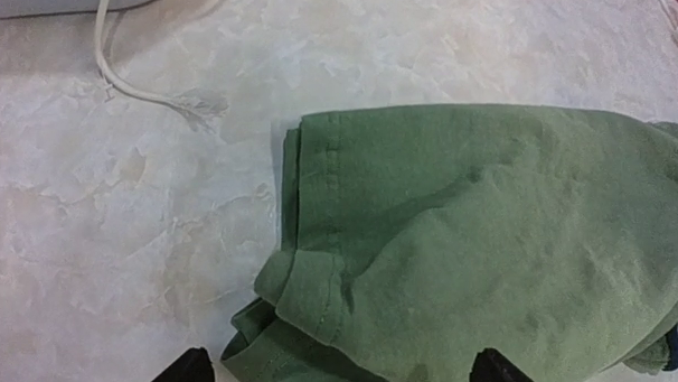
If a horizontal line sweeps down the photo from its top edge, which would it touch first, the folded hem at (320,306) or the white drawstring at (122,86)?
the white drawstring
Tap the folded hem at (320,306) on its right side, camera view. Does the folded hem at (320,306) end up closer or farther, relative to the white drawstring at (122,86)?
closer
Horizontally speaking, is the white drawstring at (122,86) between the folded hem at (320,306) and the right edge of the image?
no
